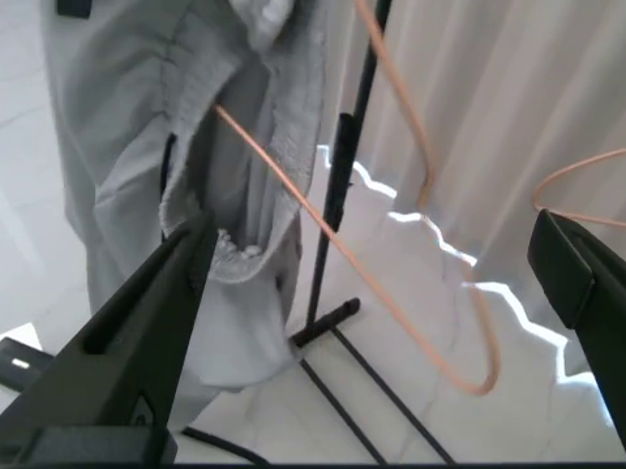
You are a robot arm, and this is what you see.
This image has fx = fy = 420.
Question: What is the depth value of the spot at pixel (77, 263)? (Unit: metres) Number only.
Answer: 1.384

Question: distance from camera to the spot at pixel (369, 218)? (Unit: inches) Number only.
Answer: 64.7

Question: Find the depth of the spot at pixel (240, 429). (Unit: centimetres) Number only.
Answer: 108.3

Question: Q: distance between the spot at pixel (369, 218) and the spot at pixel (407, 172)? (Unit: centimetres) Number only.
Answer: 23.6

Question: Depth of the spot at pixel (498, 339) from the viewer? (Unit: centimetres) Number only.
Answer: 131.8

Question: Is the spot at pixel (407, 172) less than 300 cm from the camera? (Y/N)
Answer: Y

